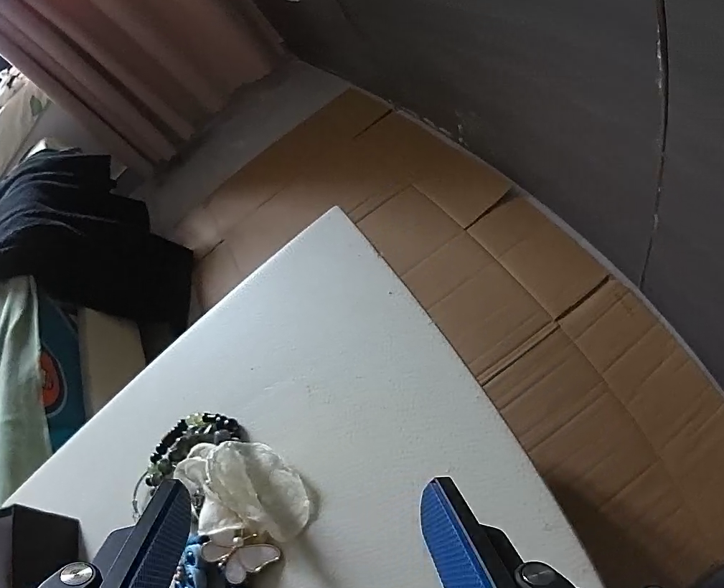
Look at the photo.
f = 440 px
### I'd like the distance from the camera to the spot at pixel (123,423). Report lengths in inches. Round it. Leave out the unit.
11

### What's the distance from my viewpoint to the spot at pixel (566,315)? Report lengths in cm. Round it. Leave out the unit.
64

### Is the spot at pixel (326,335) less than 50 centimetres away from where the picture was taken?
yes

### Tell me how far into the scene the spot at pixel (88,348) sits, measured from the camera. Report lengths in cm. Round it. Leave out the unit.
68

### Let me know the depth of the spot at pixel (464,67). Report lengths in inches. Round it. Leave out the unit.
26

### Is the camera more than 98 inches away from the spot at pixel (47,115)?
no

